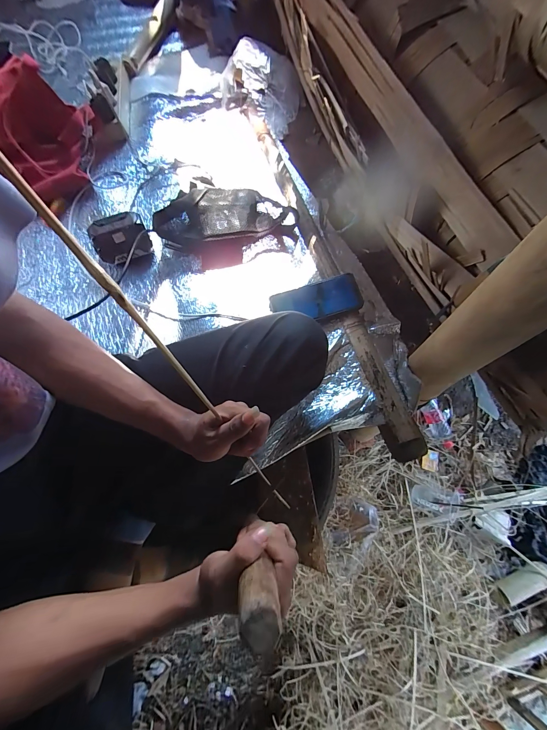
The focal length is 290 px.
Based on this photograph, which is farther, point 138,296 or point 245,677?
point 245,677

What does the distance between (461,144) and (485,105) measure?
5.1 cm

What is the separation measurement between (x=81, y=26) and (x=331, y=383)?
130.5cm

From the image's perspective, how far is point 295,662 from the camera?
806 mm

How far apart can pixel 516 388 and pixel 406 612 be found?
0.810 m

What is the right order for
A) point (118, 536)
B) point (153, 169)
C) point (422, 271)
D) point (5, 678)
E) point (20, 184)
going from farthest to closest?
point (153, 169) → point (422, 271) → point (118, 536) → point (5, 678) → point (20, 184)

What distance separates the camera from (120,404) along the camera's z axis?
0.332m

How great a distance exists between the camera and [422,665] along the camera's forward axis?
0.800 meters

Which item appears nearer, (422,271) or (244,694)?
(422,271)

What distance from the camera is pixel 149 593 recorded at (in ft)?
0.938

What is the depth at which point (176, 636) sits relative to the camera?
842mm

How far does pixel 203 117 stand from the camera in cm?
75.8

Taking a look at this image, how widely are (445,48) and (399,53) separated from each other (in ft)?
0.239

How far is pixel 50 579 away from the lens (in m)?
0.350

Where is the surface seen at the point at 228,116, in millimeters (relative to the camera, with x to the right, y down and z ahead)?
(-118, -647, 764)

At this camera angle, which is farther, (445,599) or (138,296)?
(445,599)

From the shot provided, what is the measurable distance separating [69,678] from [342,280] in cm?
62.7

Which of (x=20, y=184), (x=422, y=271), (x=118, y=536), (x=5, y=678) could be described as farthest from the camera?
(x=422, y=271)

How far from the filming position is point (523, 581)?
873mm

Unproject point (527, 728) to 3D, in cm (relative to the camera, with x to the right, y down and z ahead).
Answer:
(71.9, 103.0, 83.0)

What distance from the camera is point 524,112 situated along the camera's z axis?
402 millimetres

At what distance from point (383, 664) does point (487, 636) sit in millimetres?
306

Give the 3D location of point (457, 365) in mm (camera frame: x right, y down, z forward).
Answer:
(260, 1, 413)
